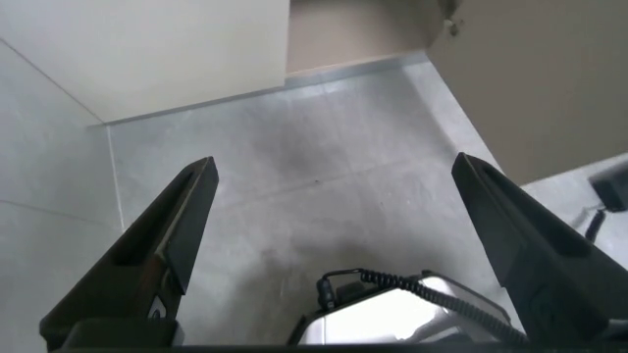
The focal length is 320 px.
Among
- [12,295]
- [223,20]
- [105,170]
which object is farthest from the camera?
[105,170]

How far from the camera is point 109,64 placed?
0.53 metres

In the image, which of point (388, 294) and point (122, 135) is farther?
point (122, 135)

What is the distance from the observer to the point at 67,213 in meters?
0.53

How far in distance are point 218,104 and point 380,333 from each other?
632 mm

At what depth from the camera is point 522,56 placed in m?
0.57

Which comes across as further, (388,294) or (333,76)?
(333,76)

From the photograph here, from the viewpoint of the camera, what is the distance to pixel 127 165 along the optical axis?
0.73m

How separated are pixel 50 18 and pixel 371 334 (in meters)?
0.64

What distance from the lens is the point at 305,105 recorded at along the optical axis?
2.737ft

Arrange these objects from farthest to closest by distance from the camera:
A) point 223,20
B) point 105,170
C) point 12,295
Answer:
point 105,170 > point 223,20 > point 12,295

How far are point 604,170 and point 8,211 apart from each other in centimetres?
130.4

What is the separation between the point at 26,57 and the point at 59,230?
0.27m

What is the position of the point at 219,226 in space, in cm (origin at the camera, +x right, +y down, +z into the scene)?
(-21.9, 10.5, 73.7)

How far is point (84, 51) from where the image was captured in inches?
19.24

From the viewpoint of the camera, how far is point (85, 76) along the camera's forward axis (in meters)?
0.54

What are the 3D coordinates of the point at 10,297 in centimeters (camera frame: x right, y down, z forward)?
(-37.1, 14.3, 38.5)

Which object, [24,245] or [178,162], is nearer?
[24,245]

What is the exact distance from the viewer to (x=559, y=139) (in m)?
0.57

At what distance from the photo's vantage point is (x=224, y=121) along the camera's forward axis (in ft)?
2.61

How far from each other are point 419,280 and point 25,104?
0.66 meters

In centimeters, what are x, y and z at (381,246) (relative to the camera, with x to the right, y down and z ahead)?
(16.3, 15.9, 77.0)

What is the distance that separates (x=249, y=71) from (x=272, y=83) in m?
0.08
